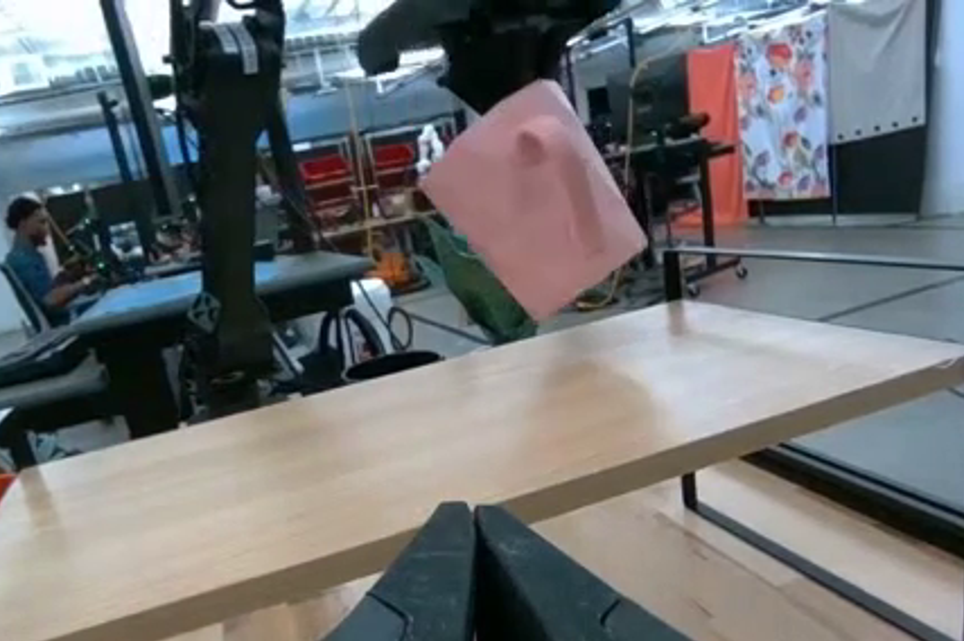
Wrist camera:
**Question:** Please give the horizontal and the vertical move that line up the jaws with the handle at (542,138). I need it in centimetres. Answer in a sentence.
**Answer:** 6.4 centimetres to the right and 5.2 centimetres up should do it.

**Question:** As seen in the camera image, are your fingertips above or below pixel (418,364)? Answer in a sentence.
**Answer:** In the camera image, the fingertips are below pixel (418,364).

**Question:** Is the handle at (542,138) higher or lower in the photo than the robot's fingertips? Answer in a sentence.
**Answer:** In the photo, the handle at (542,138) appears higher than the robot's fingertips.

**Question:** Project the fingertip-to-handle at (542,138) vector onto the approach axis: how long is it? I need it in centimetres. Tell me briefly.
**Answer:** 29.9 centimetres more.

